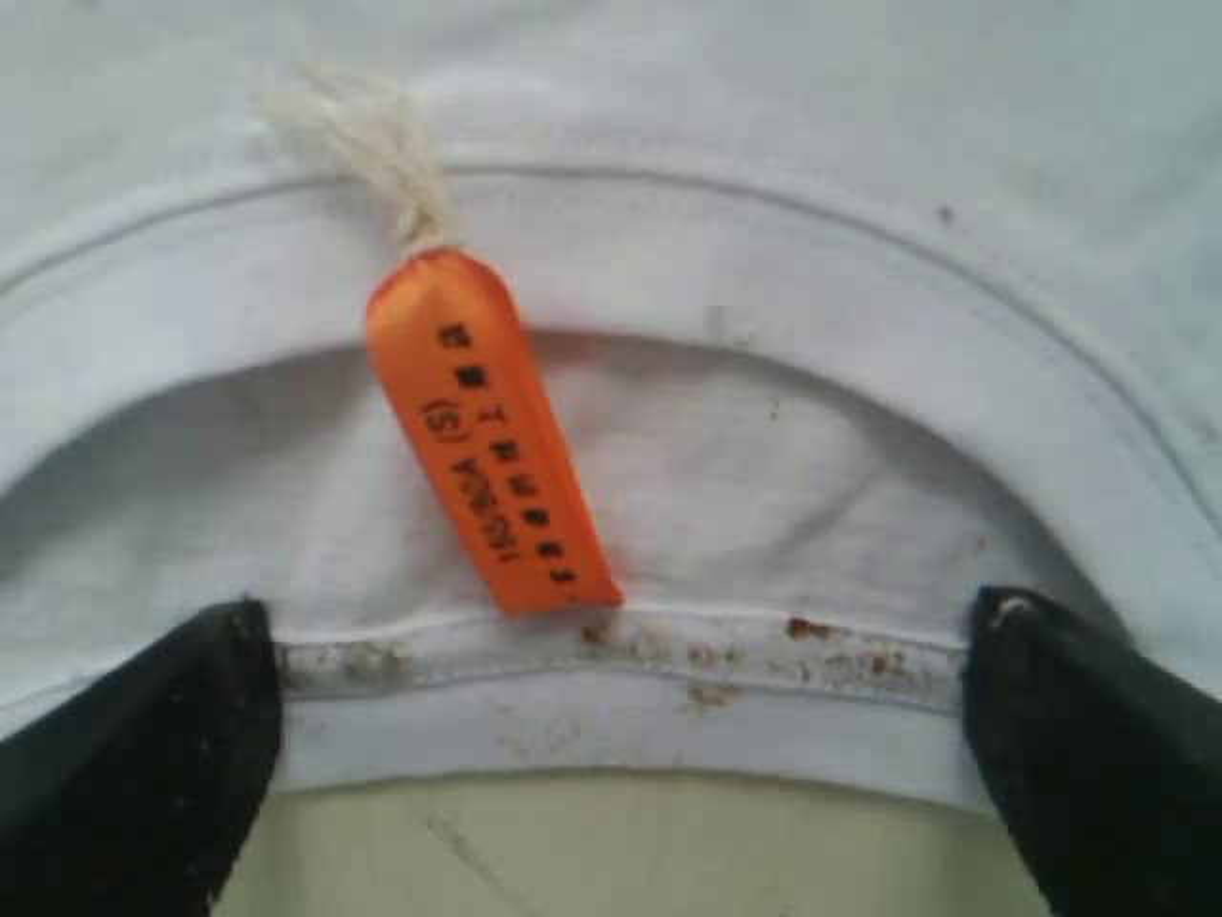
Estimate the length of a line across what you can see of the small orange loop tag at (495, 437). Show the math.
True span ~ 1.4 cm
Edges: (425, 466), (552, 415)
Span in the image = sqrt((552 - 425)**2 + (466 - 415)**2) = 137 px
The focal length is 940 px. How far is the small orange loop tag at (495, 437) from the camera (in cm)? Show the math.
Distance from the camera = focal length * true span / span in the image = 940 * 1.4 / 137 = 9.6 cm
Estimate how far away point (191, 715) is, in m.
0.099
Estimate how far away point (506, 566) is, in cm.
10.7
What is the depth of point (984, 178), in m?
0.103
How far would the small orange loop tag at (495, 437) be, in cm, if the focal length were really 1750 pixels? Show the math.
Distance from the camera = focal length * true span / span in the image = 1750 * 1.4 / 137 = 17.9 cm
